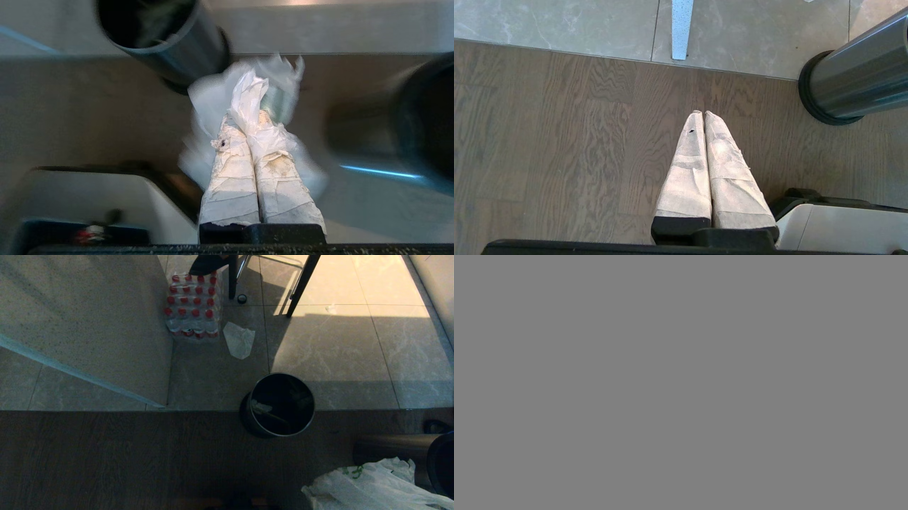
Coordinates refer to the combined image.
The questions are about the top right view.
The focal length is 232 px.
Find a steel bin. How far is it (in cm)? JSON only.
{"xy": [855, 85], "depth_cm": 52.9}
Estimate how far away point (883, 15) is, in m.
0.75
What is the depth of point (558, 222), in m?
0.64
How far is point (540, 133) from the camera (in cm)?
65.8
